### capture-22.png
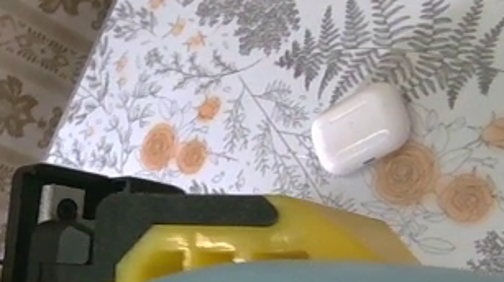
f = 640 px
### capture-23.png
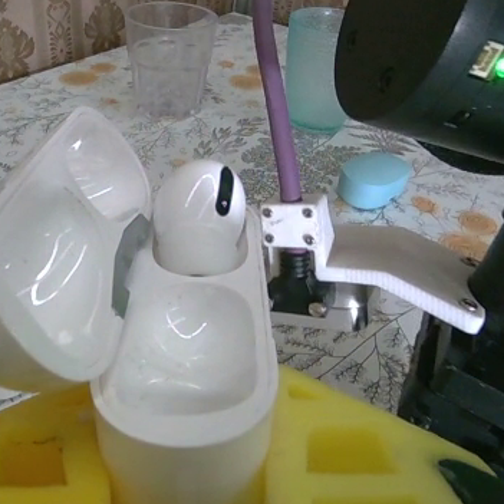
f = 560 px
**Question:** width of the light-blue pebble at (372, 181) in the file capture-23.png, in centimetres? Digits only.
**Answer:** 5.0

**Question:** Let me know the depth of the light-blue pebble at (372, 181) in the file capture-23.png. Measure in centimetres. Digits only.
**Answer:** 40.4

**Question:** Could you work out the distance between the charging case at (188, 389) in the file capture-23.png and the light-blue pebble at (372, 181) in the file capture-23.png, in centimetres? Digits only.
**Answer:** 37.0

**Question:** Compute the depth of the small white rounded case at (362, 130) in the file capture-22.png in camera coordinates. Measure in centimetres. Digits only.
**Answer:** 37.9

